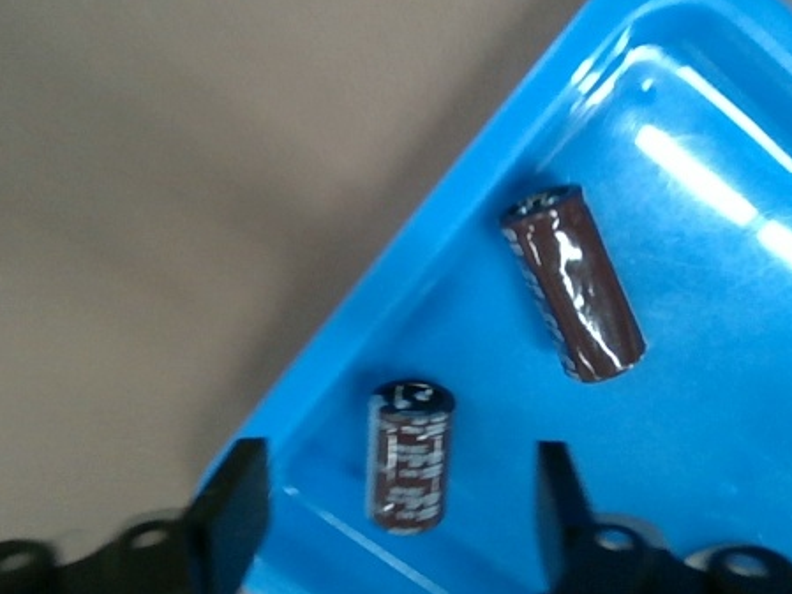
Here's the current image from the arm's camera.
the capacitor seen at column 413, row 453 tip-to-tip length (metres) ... 0.053
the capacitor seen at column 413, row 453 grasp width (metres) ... 0.027
